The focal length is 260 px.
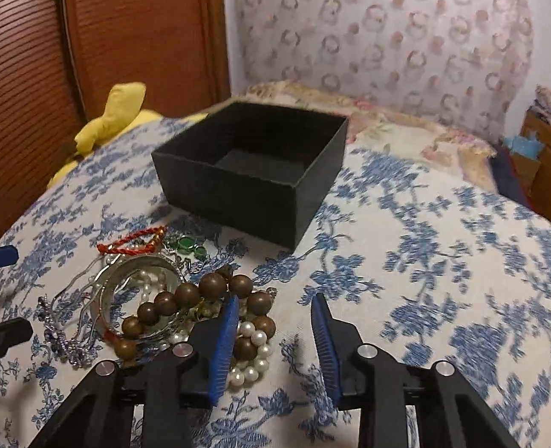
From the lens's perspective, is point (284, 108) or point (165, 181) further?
point (284, 108)

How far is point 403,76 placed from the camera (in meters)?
1.559

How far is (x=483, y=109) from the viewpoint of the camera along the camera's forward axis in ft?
4.445

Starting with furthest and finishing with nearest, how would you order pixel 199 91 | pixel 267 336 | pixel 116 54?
pixel 199 91
pixel 116 54
pixel 267 336

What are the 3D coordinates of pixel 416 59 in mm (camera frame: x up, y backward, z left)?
(1200, -1425, -1010)

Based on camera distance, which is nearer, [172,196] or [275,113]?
[172,196]

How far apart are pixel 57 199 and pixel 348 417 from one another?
1.283ft

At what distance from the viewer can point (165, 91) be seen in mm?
966

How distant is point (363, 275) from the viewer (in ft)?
0.559

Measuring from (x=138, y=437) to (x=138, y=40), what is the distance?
1.133 m

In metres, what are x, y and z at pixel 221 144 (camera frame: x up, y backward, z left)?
(0.087, -0.272, 0.058)

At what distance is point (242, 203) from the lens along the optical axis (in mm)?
178

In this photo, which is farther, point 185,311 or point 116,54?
point 116,54

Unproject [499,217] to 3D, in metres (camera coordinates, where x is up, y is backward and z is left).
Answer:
(0.010, -0.205, -0.239)

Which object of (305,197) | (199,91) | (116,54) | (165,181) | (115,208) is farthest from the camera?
(199,91)

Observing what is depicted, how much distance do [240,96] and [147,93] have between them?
512 mm

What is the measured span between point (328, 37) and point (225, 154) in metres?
1.931

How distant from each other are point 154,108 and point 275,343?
1107 millimetres

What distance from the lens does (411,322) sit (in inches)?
5.55

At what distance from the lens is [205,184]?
0.600 ft

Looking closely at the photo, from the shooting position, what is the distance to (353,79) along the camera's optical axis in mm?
1751

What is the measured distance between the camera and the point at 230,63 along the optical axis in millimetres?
1944

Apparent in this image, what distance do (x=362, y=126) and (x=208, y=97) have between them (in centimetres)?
79.0
